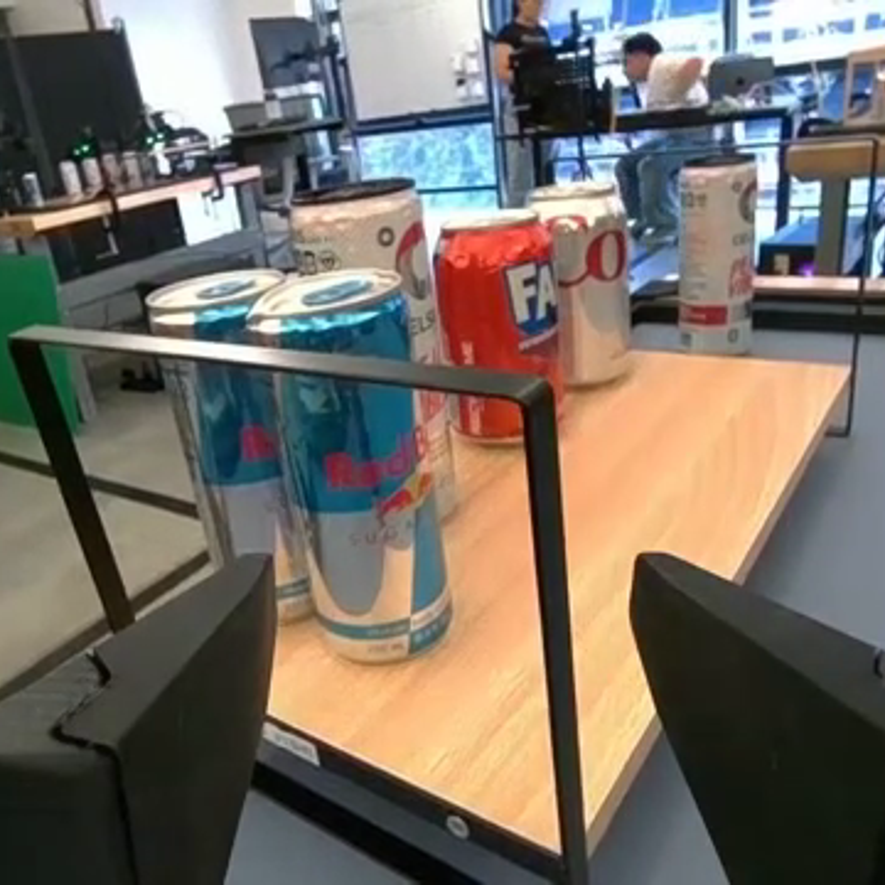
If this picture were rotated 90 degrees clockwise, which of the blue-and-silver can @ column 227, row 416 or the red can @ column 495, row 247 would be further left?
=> the blue-and-silver can
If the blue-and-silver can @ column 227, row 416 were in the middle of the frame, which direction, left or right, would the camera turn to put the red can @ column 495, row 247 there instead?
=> right
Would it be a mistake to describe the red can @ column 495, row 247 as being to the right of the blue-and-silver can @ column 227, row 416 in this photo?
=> no
